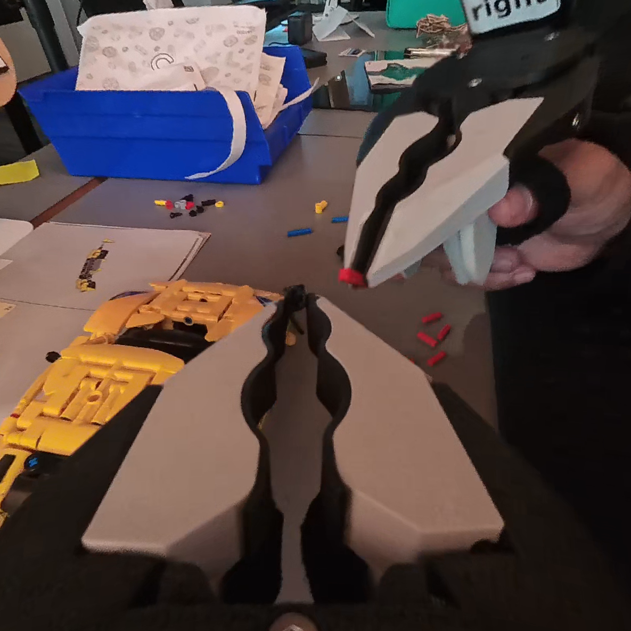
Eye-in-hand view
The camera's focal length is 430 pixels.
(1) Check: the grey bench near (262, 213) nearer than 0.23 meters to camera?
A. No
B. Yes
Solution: A. No
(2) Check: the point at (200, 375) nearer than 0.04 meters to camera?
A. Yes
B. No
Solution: B. No
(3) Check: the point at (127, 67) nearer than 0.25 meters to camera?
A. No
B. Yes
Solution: A. No
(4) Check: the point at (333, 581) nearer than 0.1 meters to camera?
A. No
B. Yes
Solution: A. No
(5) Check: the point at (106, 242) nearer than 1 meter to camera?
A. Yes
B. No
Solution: A. Yes
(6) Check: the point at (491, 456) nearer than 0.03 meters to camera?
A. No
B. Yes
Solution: A. No
